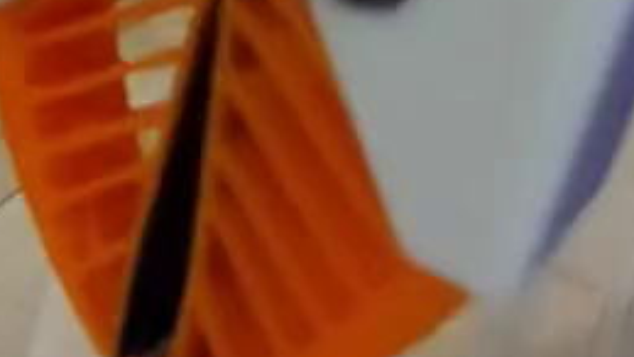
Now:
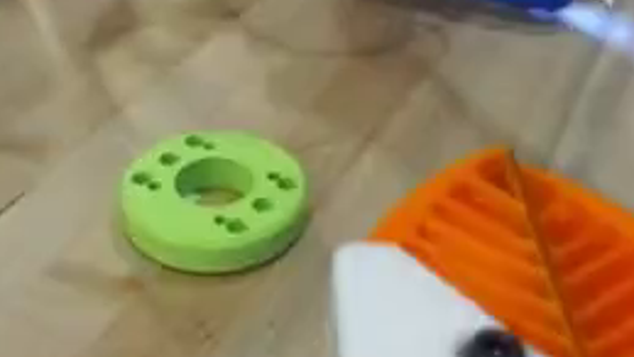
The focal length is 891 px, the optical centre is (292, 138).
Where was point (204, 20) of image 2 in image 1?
hidden
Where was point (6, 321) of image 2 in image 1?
[9, 310]
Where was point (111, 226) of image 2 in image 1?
hidden
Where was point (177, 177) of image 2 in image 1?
hidden
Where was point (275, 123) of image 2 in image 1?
hidden
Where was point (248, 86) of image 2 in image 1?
hidden
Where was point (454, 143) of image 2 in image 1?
hidden
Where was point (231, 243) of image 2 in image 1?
hidden
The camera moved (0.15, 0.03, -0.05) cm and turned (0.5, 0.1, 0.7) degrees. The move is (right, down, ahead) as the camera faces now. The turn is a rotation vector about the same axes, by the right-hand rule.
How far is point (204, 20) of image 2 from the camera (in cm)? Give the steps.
In image 1: hidden, so can't triangulate
Depth ≈ 59.5 cm
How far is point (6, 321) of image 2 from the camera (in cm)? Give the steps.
In image 1: (9, 310)
Lens distortion: small
Corrected for the turn = (9, 310) rotated by (-0.5, -0.1, -0.7) degrees = (9, 322)
Disparity in x = 9 - 6 = 3 px, too small to triangulate
Depth ≈ 37.8 cm
